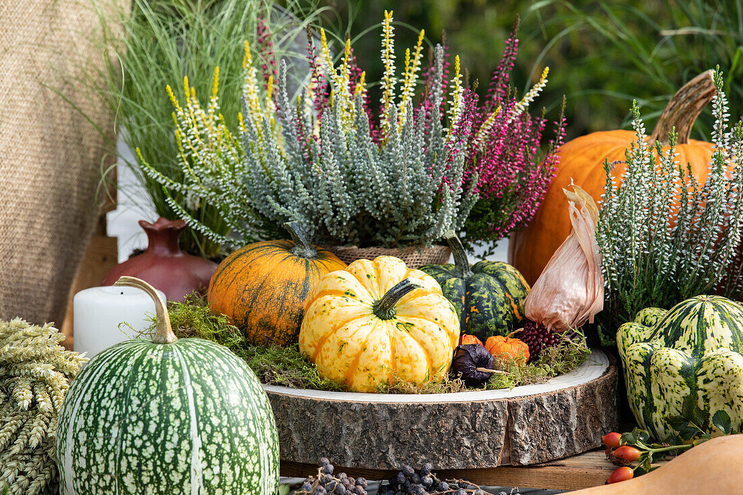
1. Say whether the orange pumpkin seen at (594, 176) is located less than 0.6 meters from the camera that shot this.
no
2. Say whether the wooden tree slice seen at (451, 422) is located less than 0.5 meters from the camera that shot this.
no
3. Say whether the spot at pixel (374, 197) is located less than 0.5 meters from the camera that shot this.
no
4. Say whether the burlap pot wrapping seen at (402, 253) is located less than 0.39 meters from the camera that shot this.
no
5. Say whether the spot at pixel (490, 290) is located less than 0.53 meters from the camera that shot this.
no
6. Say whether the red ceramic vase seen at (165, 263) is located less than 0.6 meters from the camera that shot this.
no
